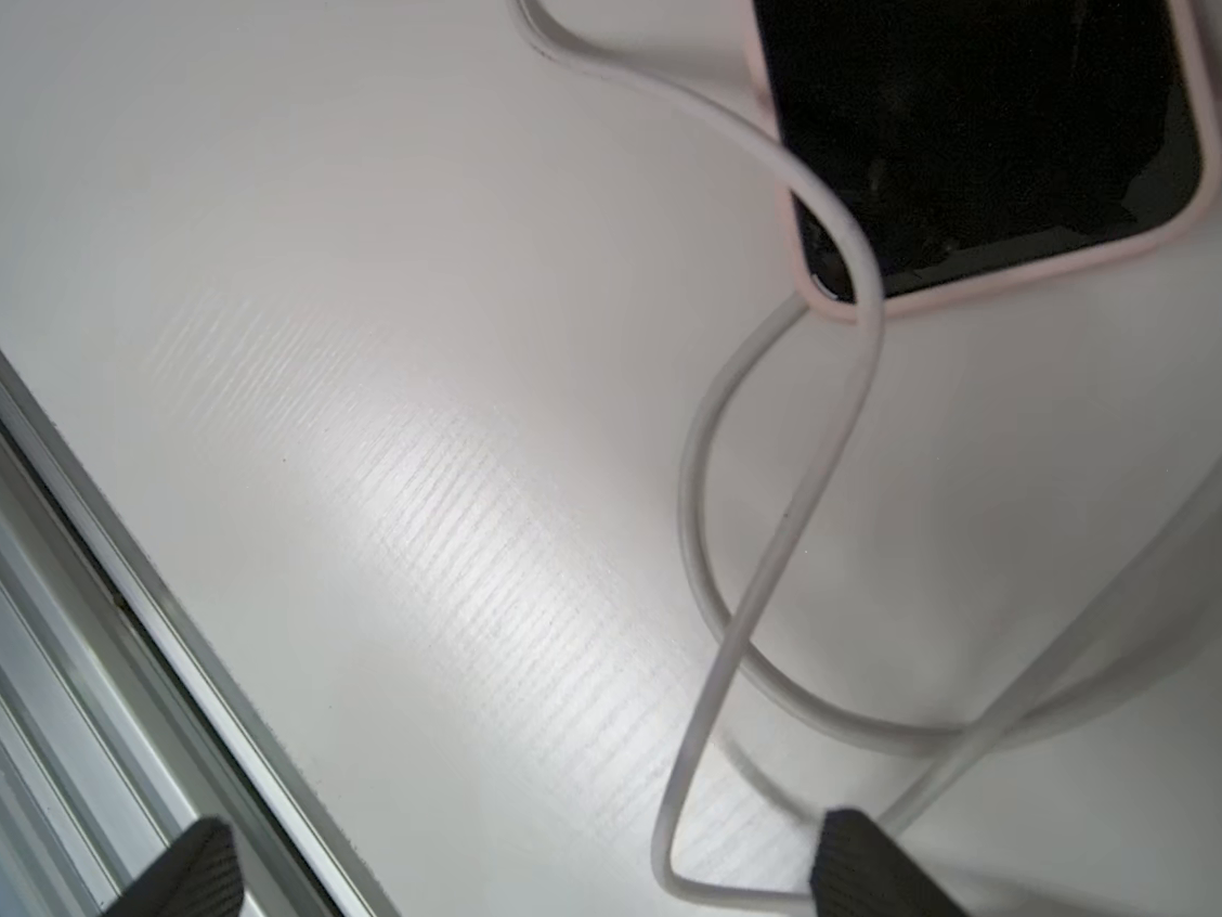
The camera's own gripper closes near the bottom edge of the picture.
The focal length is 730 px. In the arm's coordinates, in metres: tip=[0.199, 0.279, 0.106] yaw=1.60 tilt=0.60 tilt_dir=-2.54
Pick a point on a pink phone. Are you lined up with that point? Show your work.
Pink phone: pixel (982, 53)
Where the gripper would land if lowered vertically: (672, 671)
Gap right in the picture ≈ 0.068 m
Gap up in the picture ≈ 0.130 m
Picture right, in the arm's axes = (cos(yaw), sin(yaw)) = (cos(1.60), sin(1.60)) = (-0.029, 1.000)
Picture up, in the arm's axes = (-sin(yaw), cos(yaw)) = (-1.000, -0.029)
Move = gap right · picture right + gap up · picture up = 0.068 · (-0.029, 1.000) + 0.130 · (-1.000, -0.029) = (-0.132, 0.064) m
New position = tip + move = (0.199, 0.279) + (-0.132, 0.064) = (0.067, 0.343) m
Distance to move = √((-0.132)² + 0.064²) = 0.147 m
Lined up (within 0.02 m)? 0.147 ≥ 0.02, so no
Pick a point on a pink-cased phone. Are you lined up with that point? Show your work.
Pink-cased phone: pixel (1076, 260)
Where the gripper would land if lowered vertically: (672, 671)
Gap right in the picture ≈ 0.086 m
Gap up in the picture ≈ 0.089 m
Picture right, in the arm's axes = (cos(yaw), sin(yaw)) = (cos(1.60), sin(1.60)) = (-0.029, 1.000)
Picture up, in the arm's axes = (-sin(yaw), cos(yaw)) = (-1.000, -0.029)
Move = gap right · picture right + gap up · picture up = 0.086 · (-0.029, 1.000) + 0.089 · (-1.000, -0.029) = (-0.091, 0.083) m
New position = tip + move = (0.199, 0.279) + (-0.091, 0.083) = (0.108, 0.362) m
Distance to move = √((-0.091)² + 0.083²) = 0.123 m
Lined up (within 0.02 m)? 0.123 ≥ 0.02, so no
